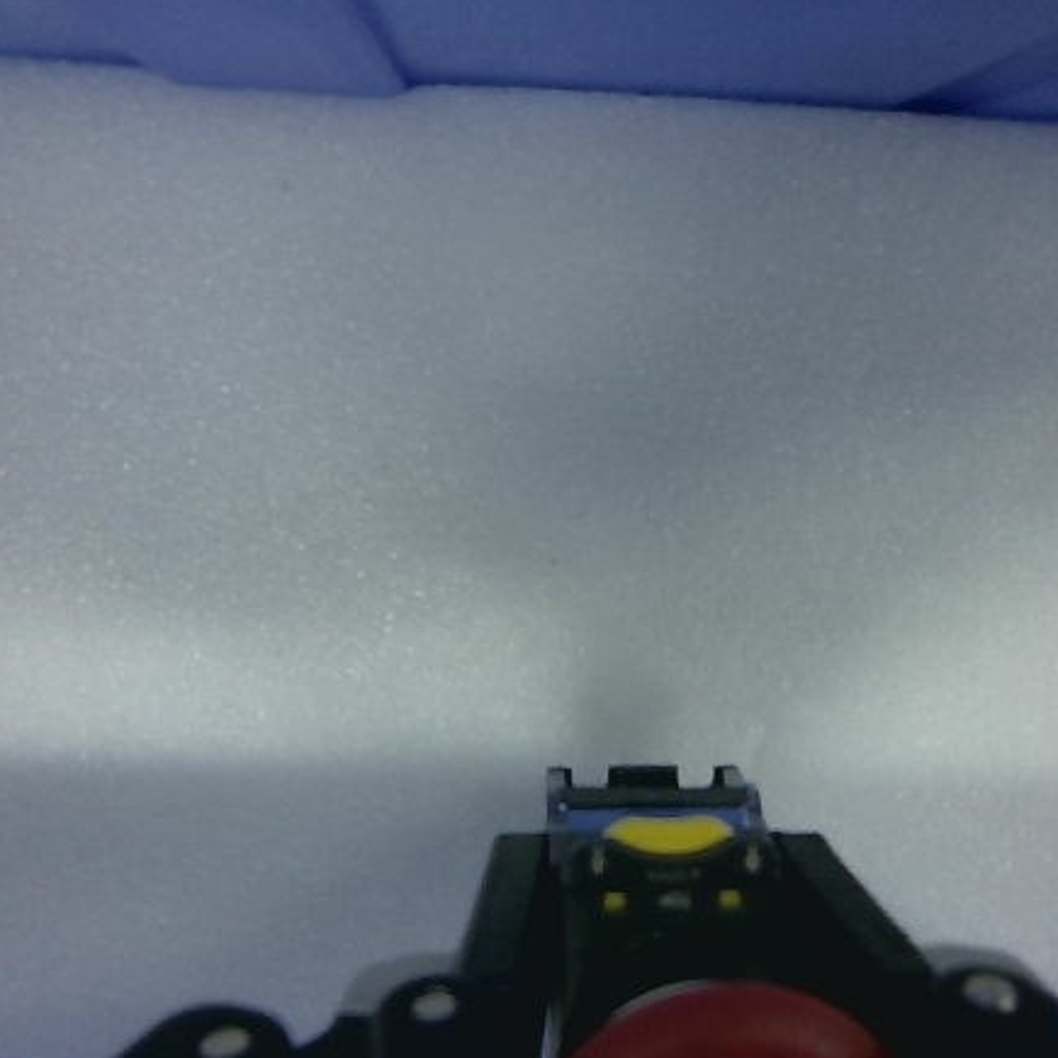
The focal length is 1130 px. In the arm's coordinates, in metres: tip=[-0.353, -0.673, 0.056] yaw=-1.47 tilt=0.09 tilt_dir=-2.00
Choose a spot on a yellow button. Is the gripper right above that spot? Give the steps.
Yellow button: pixel (645, 833)
Going straight down, the gripper lands at: (630, 796)
Error right in the picture ~ -0.003 m
Error up in the picture ~ 0.017 m, after correcting for the viewing angle (in raw pixels, the point is below the landing spot)
Picture right, in the arm's axes = (cos(yaw), sin(yaw)) = (cos(-1.47), sin(-1.47)) = (0.101, -0.995)
Picture up, in the arm's axes = (-sin(yaw), cos(yaw)) = (0.995, 0.101)
Move = error right * picture right + error up * picture up = -0.003 * (0.101, -0.995) + 0.017 * (0.995, 0.101) = (0.017, 0.005) m
New position = tip + move = (-0.353, -0.673) + (0.017, 0.005) = (-0.336, -0.668) m
Length of the move = sqrt(0.017**2 + 0.005**2) = 0.018 m
Lined up (within 0.02 m)? 0.018 < 0.02, so yes
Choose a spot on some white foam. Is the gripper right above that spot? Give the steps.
White foam: pixel (293, 473)
Going straight down, the gripper lands at: (630, 796)
Error right in the picture ~ -0.053 m
Error up in the picture ~ 0.058 m
Picture right, in the arm's axes = (cos(yaw), sin(yaw)) = (cos(-1.47), sin(-1.47)) = (0.101, -0.995)
Picture up, in the arm's axes = (-sin(yaw), cos(yaw)) = (0.995, 0.101)
Move = error right * picture right + error up * picture up = -0.053 * (0.101, -0.995) + 0.058 * (0.995, 0.101) = (0.052, 0.059) m
New position = tip + move = (-0.353, -0.673) + (0.052, 0.059) = (-0.301, -0.614) m
Length of the move = sqrt(0.052**2 + 0.059**2) = 0.079 m
Lined up (within 0.02 m)? 0.079 >= 0.02, so no
